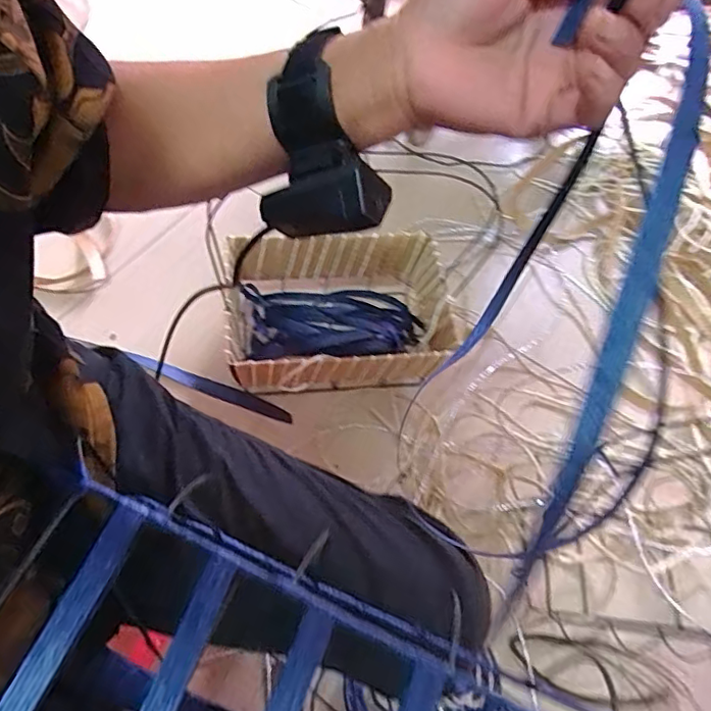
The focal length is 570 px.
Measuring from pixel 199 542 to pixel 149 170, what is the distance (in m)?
0.219

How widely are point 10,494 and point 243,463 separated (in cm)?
14.8

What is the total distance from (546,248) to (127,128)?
2.998 feet

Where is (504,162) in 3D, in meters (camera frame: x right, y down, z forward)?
(0.322, -0.422, 1.218)

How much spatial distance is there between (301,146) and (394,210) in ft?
3.276

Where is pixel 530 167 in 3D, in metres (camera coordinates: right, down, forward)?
(0.375, -0.406, 1.207)

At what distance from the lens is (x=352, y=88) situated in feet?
0.915

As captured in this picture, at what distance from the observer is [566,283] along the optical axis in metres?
1.057

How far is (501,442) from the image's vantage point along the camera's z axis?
0.829 m

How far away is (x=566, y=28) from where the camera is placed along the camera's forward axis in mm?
258

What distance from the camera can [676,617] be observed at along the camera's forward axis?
82.8 cm

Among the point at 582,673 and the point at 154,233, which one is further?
the point at 154,233

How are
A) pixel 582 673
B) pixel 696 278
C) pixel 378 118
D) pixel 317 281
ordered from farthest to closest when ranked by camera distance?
1. pixel 696 278
2. pixel 317 281
3. pixel 582 673
4. pixel 378 118

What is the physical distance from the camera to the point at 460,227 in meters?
1.090

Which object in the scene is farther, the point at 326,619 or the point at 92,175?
the point at 92,175

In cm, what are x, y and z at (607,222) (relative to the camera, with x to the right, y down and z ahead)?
(50.2, -26.9, 114.1)

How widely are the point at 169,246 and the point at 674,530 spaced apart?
94.0 centimetres

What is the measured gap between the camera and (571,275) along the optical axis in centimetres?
108.4

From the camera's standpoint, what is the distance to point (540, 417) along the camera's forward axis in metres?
0.960

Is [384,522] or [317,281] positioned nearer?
[384,522]

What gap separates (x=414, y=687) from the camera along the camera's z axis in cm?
23.3

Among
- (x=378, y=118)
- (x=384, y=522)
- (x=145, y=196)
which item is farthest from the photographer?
(x=384, y=522)

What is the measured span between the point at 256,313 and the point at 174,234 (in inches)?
10.63
